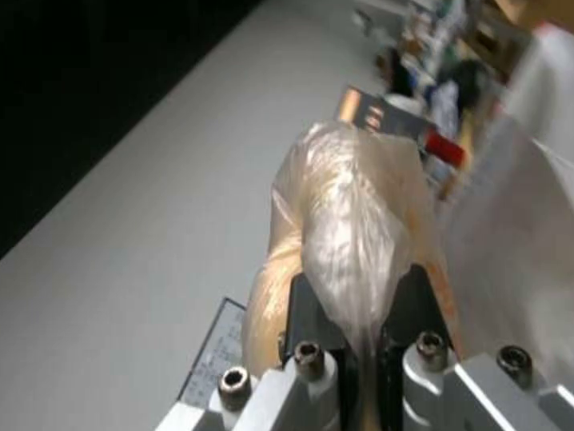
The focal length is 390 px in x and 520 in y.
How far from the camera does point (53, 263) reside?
2.772 meters

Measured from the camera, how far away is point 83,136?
127.14 inches

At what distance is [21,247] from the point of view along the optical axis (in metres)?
2.781

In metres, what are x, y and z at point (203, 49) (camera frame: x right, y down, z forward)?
(-0.933, -1.409, 4.530)

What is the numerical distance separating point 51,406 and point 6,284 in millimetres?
735

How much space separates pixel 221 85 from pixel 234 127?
520mm

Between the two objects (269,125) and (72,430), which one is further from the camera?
(269,125)

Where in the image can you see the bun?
(344, 213)

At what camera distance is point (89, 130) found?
3.281 m

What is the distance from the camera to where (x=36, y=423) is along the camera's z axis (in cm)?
225.2

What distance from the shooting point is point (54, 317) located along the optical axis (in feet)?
8.478

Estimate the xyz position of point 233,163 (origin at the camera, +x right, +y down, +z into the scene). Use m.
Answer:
(-0.488, -0.362, 3.708)

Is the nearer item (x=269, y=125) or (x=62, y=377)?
(x=62, y=377)

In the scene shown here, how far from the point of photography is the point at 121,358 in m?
2.532

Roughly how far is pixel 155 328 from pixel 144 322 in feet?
0.265

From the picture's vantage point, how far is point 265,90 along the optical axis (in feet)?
14.588

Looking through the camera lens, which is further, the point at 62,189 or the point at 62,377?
the point at 62,189

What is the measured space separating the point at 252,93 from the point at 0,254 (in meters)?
2.553
